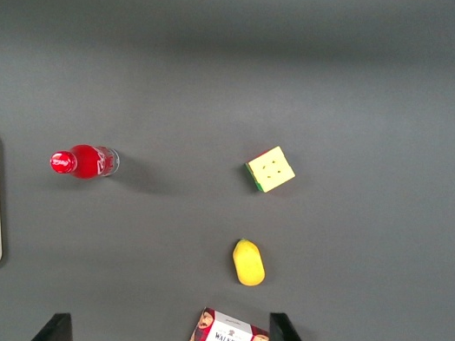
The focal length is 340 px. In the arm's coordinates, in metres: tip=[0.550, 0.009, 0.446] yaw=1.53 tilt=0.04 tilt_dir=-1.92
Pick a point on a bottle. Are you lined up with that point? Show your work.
Bottle: at (86, 160)
Going straight down, the gripper lands at: (193, 205)
Gap right in the image ≈ -0.139 m
Gap up in the image ≈ 0.079 m
Image right, in the arm's axes = (cos(yaw), sin(yaw)) = (cos(1.53), sin(1.53)) = (0.041, 0.999)
Image up, in the arm's axes = (-sin(yaw), cos(yaw)) = (-0.999, 0.041)
Move = gap right × image right + gap up × image up = -0.139 × (0.041, 0.999) + 0.079 × (-0.999, 0.041) = (-0.085, -0.136) m
New position = tip + move = (0.550, 0.009) + (-0.085, -0.136) = (0.465, -0.127) m
Length of the move = √((-0.085)² + (-0.136)²) = 0.160 m
Lined up (within 0.02 m)? 0.160 ≥ 0.02, so no
